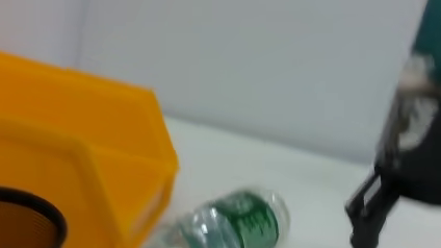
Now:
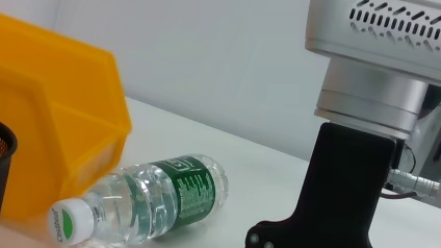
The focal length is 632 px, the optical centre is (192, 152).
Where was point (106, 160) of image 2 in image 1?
[156, 204]
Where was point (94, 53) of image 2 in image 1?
[130, 91]
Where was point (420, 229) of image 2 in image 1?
out of view
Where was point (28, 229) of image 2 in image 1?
out of view
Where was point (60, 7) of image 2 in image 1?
[85, 31]
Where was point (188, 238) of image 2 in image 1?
out of view
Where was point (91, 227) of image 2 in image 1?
out of view
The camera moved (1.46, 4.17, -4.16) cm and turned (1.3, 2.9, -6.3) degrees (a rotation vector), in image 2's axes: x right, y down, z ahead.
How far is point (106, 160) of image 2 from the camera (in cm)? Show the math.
Same point in image 1: (156, 204)
Lens distortion: small
Without the rotation = (156, 204) rotated by (-1.3, -2.9, 6.3) degrees = (117, 213)
Disparity in y = 213 - 160 = 53 px
Pixels from centre = 213 - 152 = 61 px
Depth = (focal length * move down - pixels from centre * move ahead) / disparity = (632 * 4.17 - 61 * (-4.16)) / 53 = (2635.44 - (-253.76)) / 53 = 2889.2 / 53 = 54.5 cm
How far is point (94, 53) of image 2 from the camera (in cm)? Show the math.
Same point in image 1: (130, 91)
Lens distortion: small
Without the rotation = (130, 91) rotated by (-1.3, -2.9, 6.3) degrees = (104, 97)
Disparity in y = 97 - 53 = 44 px
Pixels from centre = 97 - 152 = -55 px
Depth = (focal length * move down - pixels from centre * move ahead) / disparity = (632 * 4.17 - (-55) * (-4.16)) / 44 = (2635.44 - 228.8) / 44 = 2406.64 / 44 = 54.7 cm
